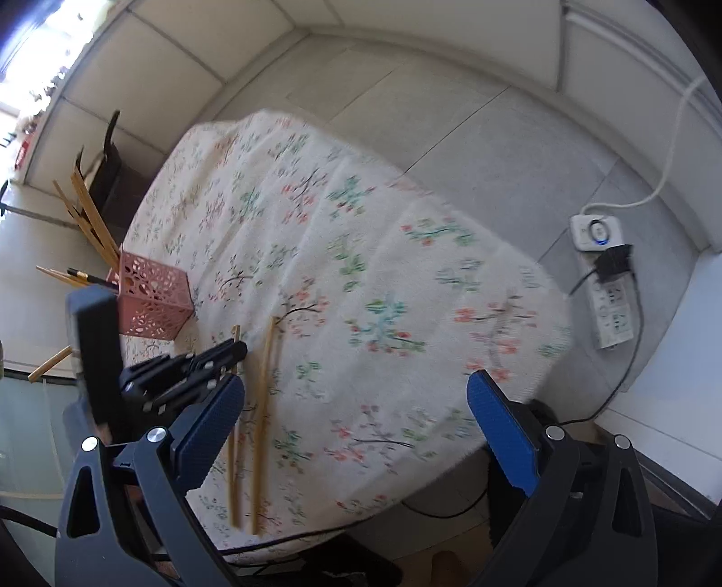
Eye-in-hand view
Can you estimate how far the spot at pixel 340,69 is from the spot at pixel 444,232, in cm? 84.6
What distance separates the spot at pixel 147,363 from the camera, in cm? 19.1
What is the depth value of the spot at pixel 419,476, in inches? 6.4
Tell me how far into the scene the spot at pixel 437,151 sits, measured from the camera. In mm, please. 484
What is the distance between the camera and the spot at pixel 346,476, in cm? 18.0
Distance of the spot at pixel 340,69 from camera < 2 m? yep
